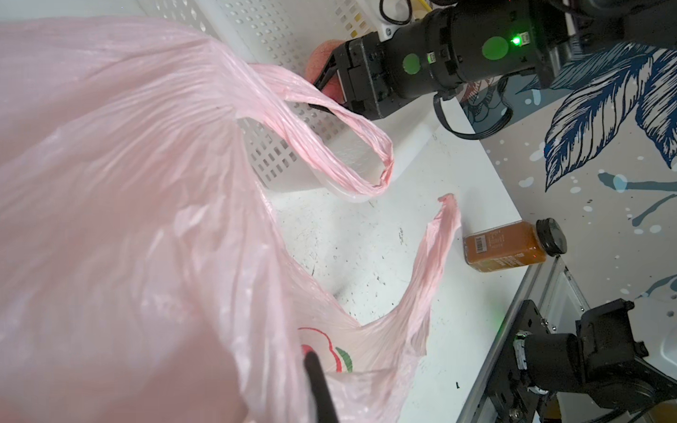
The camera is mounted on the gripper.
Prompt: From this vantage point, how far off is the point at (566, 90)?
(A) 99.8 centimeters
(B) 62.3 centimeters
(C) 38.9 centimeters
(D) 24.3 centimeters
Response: B

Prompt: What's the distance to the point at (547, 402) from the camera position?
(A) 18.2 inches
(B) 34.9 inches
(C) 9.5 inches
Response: A

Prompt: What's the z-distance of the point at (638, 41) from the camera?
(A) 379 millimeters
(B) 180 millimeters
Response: B

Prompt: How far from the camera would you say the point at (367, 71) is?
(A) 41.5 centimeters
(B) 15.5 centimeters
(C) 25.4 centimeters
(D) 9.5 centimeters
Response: C

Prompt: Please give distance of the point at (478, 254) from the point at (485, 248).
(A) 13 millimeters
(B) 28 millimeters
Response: A

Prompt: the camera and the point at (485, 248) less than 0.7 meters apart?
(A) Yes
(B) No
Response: A

